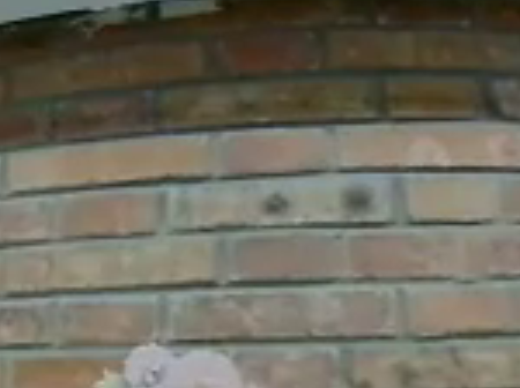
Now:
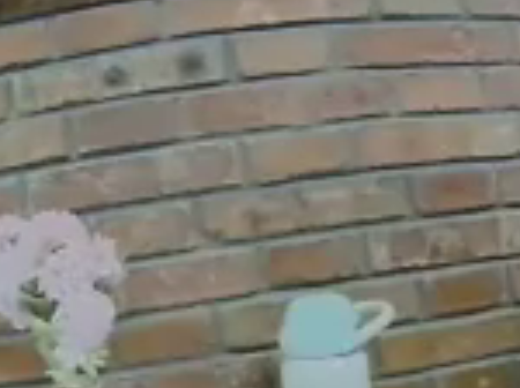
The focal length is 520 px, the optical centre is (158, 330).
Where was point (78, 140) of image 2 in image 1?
[229, 266]
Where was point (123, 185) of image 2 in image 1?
[270, 320]
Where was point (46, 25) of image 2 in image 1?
[210, 140]
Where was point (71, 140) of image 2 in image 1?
[221, 265]
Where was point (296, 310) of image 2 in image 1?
out of view
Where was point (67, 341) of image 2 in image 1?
out of view
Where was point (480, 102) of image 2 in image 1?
out of view
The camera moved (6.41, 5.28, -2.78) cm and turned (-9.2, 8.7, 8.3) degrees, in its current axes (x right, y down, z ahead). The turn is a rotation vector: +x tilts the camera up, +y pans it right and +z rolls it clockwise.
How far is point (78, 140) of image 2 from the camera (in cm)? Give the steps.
In image 1: (229, 266)
Lens distortion: too large to triangulate
Depth ≈ 54.1 cm
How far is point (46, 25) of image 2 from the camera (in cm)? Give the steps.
In image 1: (210, 140)
Lens distortion: too large to triangulate
Depth ≈ 52.2 cm
